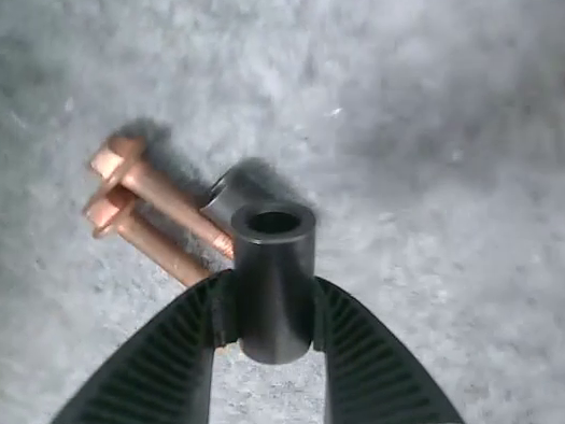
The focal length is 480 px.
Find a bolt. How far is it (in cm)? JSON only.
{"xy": [109, 209], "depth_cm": 14.9}
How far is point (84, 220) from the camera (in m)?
0.17
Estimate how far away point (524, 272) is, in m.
0.18
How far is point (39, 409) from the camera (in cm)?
22.3
